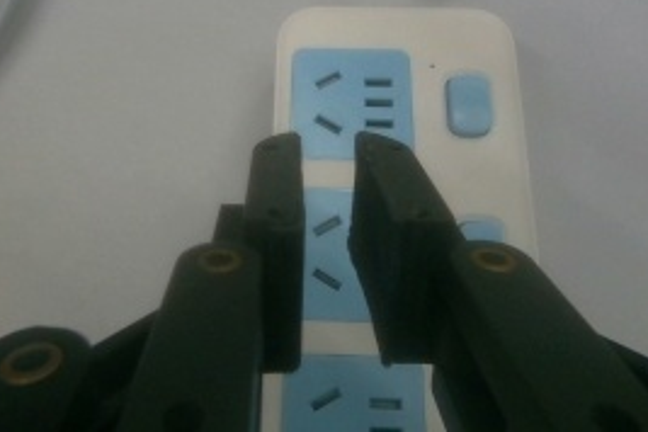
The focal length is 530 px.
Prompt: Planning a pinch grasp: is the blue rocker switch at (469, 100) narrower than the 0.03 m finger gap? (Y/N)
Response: Y.

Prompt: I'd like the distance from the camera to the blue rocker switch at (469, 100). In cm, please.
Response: Maybe 14.7 cm.

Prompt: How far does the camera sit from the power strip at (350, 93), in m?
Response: It's roughly 0.150 m from the lens.

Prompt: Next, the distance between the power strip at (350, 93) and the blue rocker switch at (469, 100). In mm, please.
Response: Looks like 33 mm.

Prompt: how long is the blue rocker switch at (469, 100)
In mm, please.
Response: Looks like 18 mm.

